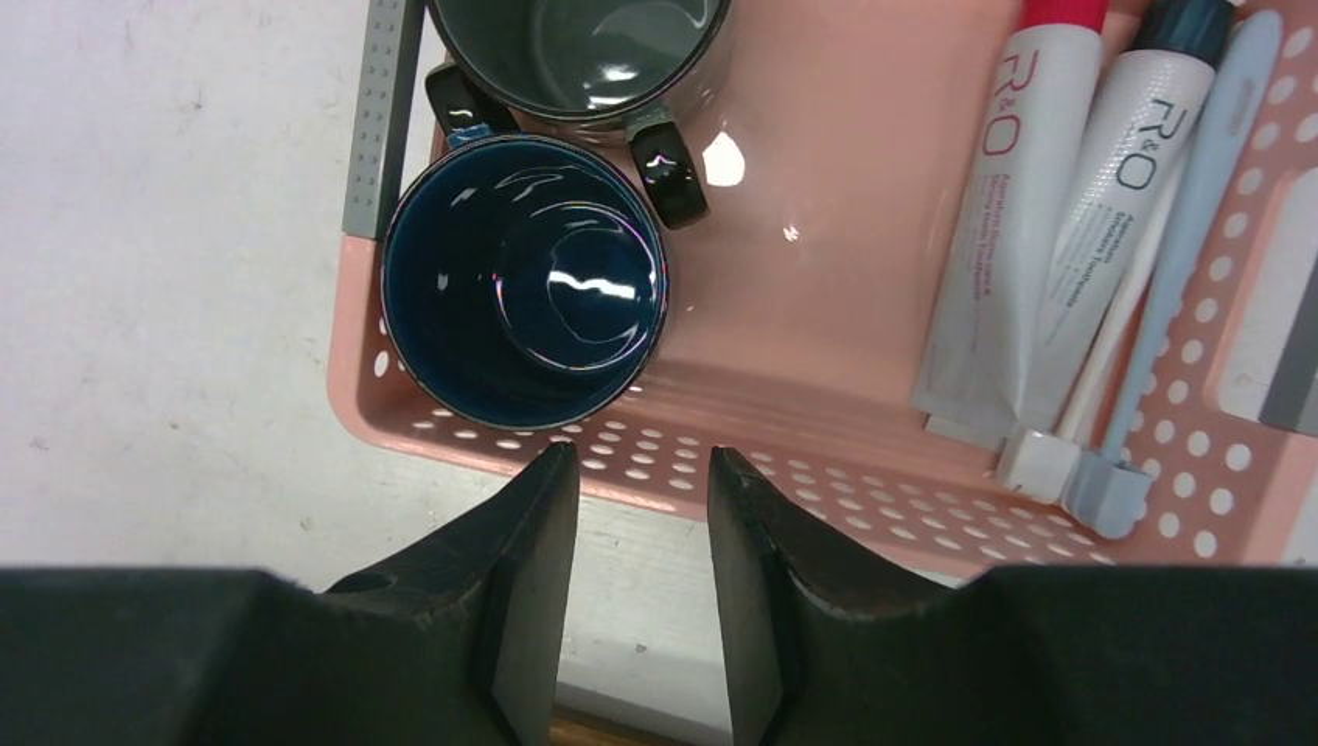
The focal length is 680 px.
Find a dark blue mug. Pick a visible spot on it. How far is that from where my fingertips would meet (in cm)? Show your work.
Where the fingertips would meet: at (640, 455), depth ≈ 14.9 cm
Dark blue mug: at (524, 264), depth ≈ 26.8 cm
Ahead = object depth - fingertip depth = 26.8 - 14.9 = 11.9 cm
Right of the fingertips ≈ -4.8 cm
Down from the fingertips ≈ -6.1 cm
Distance = sqrt(ahead^2 + right^2 + down^2) = sqrt(11.9^2 + (-4.8)^2 + (-6.1)^2) = 14.2 cm
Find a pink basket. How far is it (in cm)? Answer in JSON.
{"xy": [835, 132], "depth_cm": 26.7}
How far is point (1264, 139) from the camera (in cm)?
22.2
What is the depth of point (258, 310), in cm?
30.1
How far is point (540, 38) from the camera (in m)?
0.263
